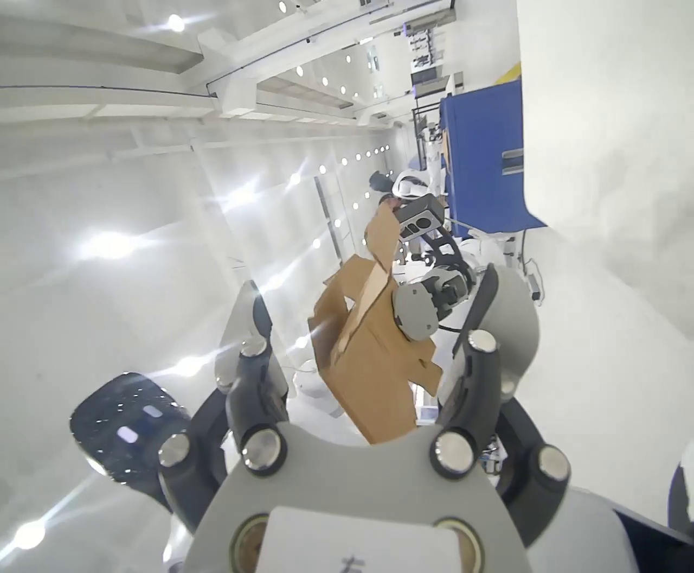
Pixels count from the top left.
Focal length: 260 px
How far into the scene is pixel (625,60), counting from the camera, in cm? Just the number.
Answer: 23.6
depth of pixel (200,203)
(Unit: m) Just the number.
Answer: 3.590
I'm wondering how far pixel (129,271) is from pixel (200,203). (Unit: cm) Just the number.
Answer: 129.5
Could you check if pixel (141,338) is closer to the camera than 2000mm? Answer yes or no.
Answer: No.
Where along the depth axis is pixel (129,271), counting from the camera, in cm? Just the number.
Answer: 282.4
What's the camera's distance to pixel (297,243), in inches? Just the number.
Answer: 203.6
